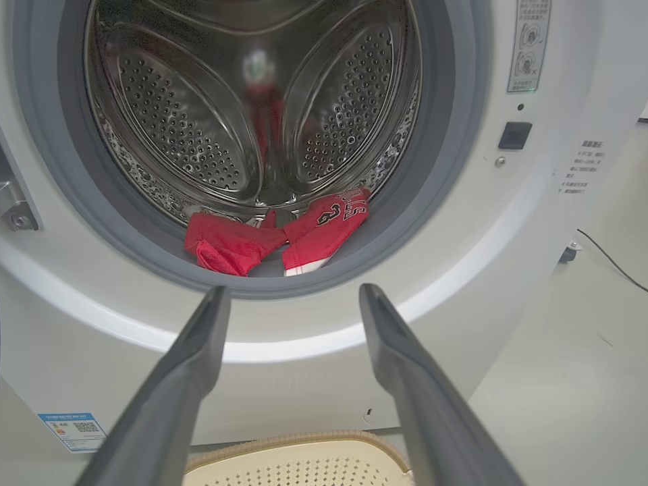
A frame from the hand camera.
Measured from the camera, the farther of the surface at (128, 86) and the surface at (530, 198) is the surface at (128, 86).
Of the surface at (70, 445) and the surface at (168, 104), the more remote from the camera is the surface at (168, 104).
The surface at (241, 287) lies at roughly 30.1 centimetres from the camera.
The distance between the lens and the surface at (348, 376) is 38.9 centimetres.
